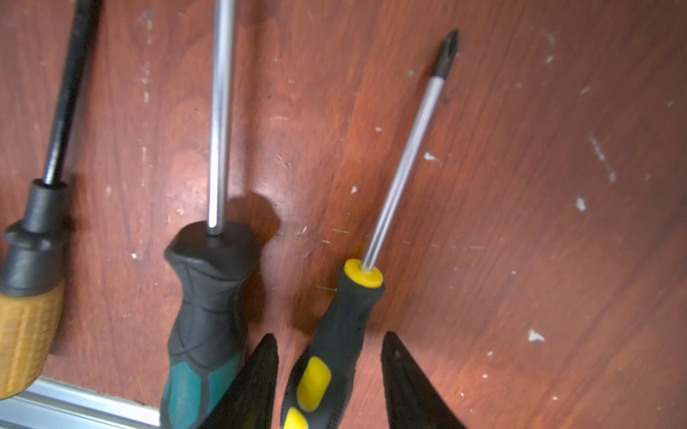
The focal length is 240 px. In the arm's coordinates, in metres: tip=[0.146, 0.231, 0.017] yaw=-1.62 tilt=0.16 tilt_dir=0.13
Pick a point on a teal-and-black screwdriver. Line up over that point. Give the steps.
Teal-and-black screwdriver: pixel (208, 297)
Where the gripper would land: (335, 348)
Error right in the image: about -0.041 m
Error up in the image: about 0.030 m
Image right, in the arm's axes = (cos(yaw), sin(yaw)) = (cos(-1.62), sin(-1.62)) = (-0.049, -0.999)
Image up, in the arm's axes = (-sin(yaw), cos(yaw)) = (0.999, -0.049)
Move = error right * image right + error up * image up = -0.041 * (-0.049, -0.999) + 0.030 * (0.999, -0.049) = (0.032, 0.039) m
Target = tip + move = (0.146, 0.231) + (0.032, 0.039) = (0.178, 0.270) m
Distance to move = sqrt(0.032^2 + 0.039^2) = 0.050 m
Lined up already (within 0.02 m)? 0.050 >= 0.02, so no
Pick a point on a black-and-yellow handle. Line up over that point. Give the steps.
Black-and-yellow handle: pixel (357, 297)
Where the gripper would land: (335, 348)
Error right in the image: about 0.007 m
Error up in the image: about 0.025 m
Image right, in the arm's axes = (cos(yaw), sin(yaw)) = (cos(-1.62), sin(-1.62)) = (-0.049, -0.999)
Image up, in the arm's axes = (-sin(yaw), cos(yaw)) = (0.999, -0.049)
Move = error right * image right + error up * image up = 0.007 * (-0.049, -0.999) + 0.025 * (0.999, -0.049) = (0.025, -0.008) m
Target = tip + move = (0.146, 0.231) + (0.025, -0.008) = (0.171, 0.223) m
Distance to move = sqrt(0.025^2 + (-0.008)^2) = 0.026 m
Lined up already (within 0.02 m)? 0.026 >= 0.02, so no
